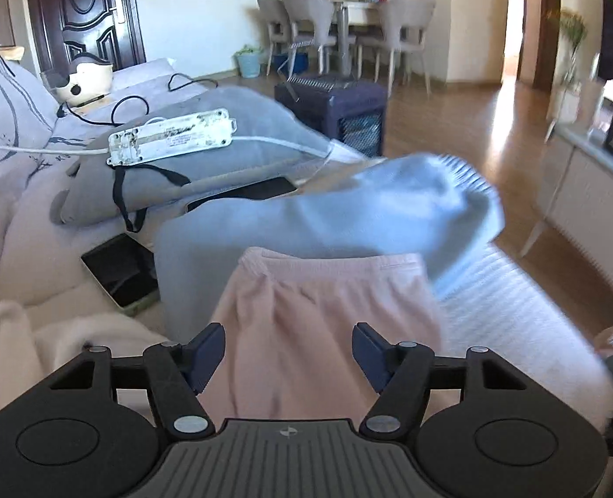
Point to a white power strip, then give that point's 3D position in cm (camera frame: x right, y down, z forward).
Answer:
[172, 137], at (-17.9, -15.1, 40.1)

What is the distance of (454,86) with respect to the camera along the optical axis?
2.772m

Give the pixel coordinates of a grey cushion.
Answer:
(217, 165)

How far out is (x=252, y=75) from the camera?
302.3cm

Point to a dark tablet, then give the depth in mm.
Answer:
(121, 271), 329 mm

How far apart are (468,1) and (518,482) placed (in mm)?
3700

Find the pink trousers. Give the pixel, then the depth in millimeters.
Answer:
(318, 317), 214 millimeters

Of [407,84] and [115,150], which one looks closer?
[115,150]

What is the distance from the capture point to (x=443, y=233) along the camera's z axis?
0.277 metres

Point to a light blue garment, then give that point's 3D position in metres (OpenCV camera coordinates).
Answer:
(340,218), at (0.030, -0.027, 0.291)

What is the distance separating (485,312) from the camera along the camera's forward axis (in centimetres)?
27.9

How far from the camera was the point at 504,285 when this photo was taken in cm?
30.5

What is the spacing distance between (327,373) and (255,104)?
467 millimetres

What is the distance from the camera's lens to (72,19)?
188.5cm

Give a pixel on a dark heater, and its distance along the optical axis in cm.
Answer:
(335, 107), 78.8 cm

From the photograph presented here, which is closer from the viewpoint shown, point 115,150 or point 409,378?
point 409,378

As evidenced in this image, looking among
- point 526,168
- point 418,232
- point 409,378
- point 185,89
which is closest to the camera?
point 409,378

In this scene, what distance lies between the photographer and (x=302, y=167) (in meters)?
0.472

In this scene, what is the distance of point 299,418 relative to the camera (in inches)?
7.17

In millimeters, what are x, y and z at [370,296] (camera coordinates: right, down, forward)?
(45, 33, 230)

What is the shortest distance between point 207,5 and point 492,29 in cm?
308.5

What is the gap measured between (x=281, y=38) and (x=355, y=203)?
3069mm

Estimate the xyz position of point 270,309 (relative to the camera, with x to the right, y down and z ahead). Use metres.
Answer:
(-0.023, 0.039, 0.210)
